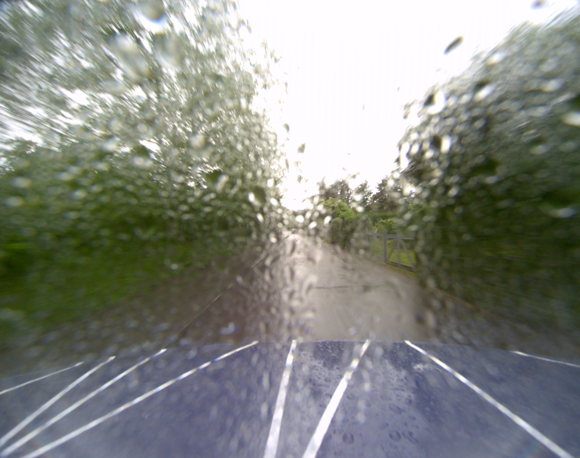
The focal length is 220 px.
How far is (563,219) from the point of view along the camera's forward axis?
2.73 m

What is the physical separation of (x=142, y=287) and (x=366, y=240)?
9227 millimetres

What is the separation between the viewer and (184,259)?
297 inches

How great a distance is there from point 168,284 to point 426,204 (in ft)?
22.7

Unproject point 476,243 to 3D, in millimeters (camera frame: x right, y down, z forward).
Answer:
(3386, 265, 3887)

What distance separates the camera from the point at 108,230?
5.73 m

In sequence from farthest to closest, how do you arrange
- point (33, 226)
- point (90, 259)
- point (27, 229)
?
point (90, 259) → point (33, 226) → point (27, 229)

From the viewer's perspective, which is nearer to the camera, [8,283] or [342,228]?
[8,283]

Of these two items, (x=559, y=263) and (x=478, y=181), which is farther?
(x=478, y=181)

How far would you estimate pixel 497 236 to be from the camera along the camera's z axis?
3466mm

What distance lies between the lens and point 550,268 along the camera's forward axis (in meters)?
2.76

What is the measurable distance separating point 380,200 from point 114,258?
40.1 metres

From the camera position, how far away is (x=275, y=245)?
63.9 feet

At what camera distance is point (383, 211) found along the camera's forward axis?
3417 centimetres

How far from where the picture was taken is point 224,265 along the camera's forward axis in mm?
9462

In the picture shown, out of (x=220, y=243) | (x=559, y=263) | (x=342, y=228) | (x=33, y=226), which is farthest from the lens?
(x=342, y=228)

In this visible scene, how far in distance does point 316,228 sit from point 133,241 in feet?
98.0

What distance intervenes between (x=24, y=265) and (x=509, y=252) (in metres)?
7.50

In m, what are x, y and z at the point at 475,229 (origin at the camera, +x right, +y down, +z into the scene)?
(3.39, 0.01, 3.91)

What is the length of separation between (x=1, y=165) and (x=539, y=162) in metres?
6.63

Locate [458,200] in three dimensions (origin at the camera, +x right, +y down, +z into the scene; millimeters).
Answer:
(3376, -577, 4304)

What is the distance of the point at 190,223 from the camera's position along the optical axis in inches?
374

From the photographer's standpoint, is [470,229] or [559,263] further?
[470,229]
